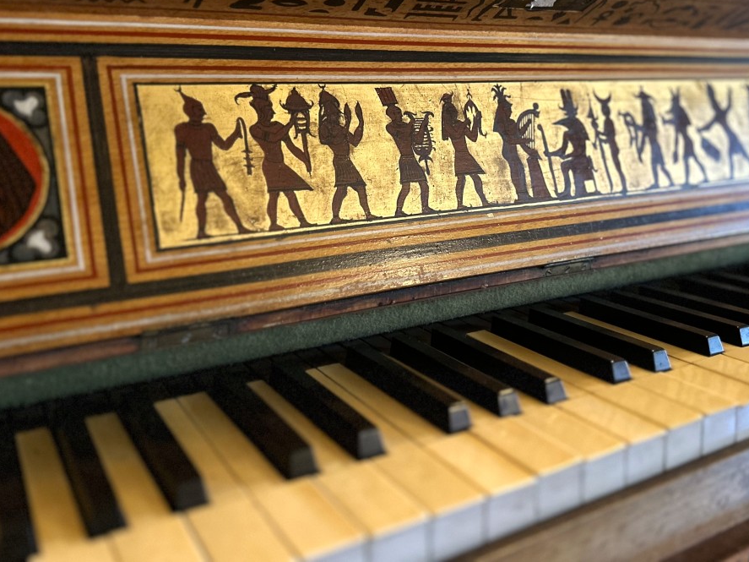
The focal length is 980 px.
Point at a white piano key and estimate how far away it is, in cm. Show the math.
Location: (459, 457)
Opposite edges: (332, 366), (537, 515)
Apparent size = √((537 − 332)² + (515 − 366)²) = 253 px
Physical size ≈ 11.4 cm
Distance from the camera = focal length × physical size / apparent size = 980 × 11.4 / 253 = 44.2 cm
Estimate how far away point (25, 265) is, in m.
0.478
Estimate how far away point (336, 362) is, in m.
0.541
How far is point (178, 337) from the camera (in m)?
0.499
